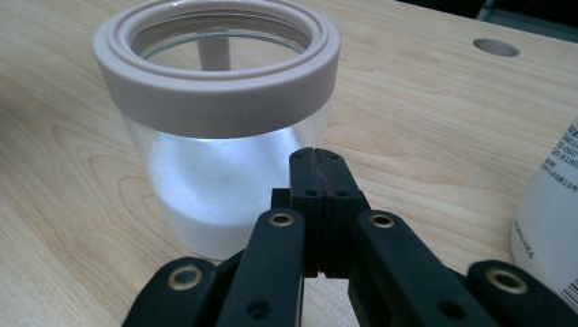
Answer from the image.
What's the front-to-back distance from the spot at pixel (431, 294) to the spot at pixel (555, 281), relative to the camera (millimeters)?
70 mm.
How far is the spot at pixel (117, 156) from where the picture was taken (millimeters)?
183 mm.
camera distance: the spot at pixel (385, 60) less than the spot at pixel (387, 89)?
No.
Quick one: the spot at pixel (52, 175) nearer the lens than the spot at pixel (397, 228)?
No.
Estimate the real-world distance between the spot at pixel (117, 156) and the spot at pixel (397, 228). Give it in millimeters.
175 mm.
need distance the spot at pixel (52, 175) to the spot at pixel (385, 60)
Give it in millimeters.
288 mm.
